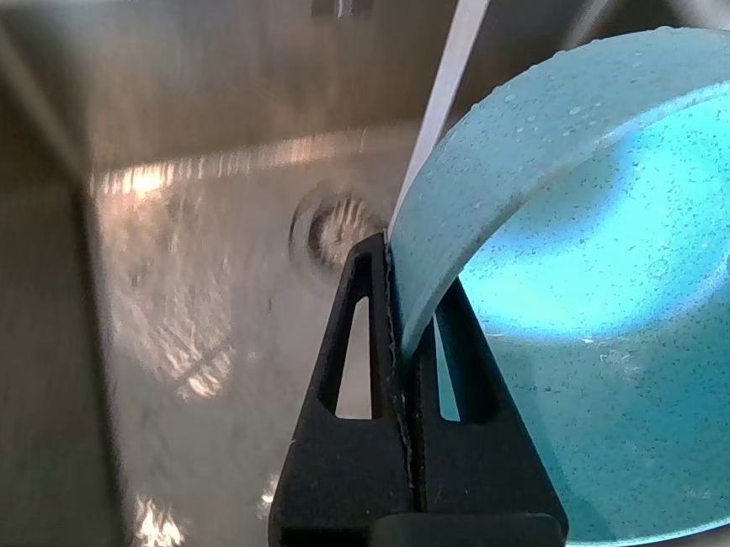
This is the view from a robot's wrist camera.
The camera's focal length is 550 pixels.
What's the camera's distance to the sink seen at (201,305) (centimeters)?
47.7 cm

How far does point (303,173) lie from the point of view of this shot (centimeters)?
54.3 cm

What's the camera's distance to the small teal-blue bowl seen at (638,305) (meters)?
0.177 m

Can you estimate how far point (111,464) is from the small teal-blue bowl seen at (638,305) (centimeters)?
39.8 cm

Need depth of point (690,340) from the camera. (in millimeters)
173 mm

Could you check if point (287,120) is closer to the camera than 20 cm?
no

